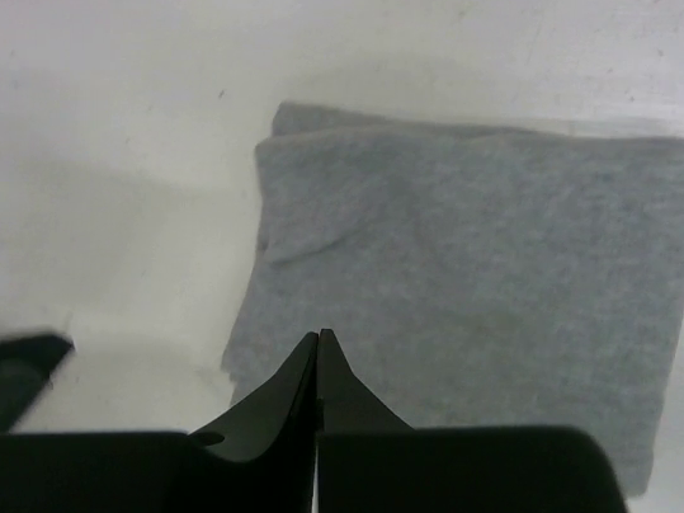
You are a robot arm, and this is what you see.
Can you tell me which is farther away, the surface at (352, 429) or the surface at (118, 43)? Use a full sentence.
Of the surface at (352, 429) and the surface at (118, 43), the more distant from the viewpoint is the surface at (118, 43).
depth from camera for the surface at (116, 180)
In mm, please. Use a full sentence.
The distance from the camera to the surface at (116, 180) comes out to 347 millimeters.
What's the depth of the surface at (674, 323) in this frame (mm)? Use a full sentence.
The camera sees the surface at (674, 323) at a depth of 232 millimeters.
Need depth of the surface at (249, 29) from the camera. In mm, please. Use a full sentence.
The surface at (249, 29) lies at roughly 311 millimeters from the camera.
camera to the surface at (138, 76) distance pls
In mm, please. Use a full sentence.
In this image, the depth of the surface at (138, 76) is roughly 340 millimeters.
